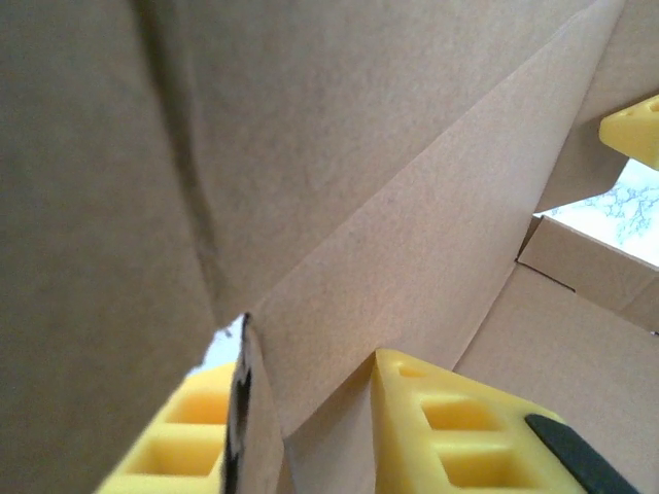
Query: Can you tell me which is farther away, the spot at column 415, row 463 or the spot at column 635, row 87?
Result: The spot at column 635, row 87.
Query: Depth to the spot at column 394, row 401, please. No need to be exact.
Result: Somewhere near 7 cm.
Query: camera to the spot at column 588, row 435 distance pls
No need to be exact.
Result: I'd estimate 22 cm.
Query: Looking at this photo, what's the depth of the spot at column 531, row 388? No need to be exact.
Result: 24 cm, roughly.
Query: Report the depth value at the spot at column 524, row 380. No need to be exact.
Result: The depth is 24 cm.
